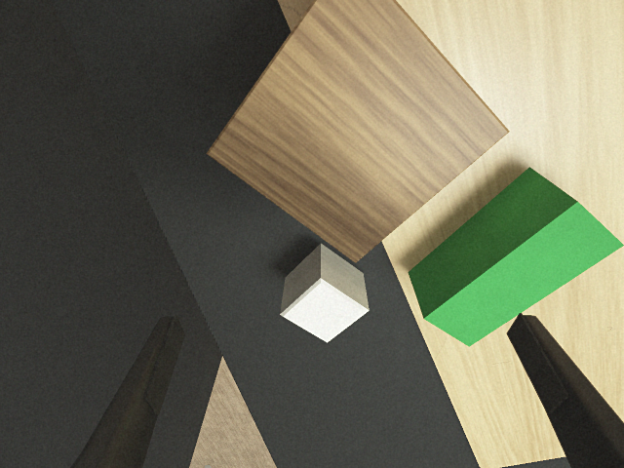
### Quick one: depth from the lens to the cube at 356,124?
Maybe 9.2 cm.

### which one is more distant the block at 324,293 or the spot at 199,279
The spot at 199,279 is further.

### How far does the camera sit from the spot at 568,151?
It's 15.5 cm away.

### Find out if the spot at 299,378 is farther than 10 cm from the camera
yes

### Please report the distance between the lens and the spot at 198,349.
89.7 cm from the camera.

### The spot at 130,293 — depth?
It's about 66.0 cm away.

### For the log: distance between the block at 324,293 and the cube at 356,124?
Roughly 9.4 cm.

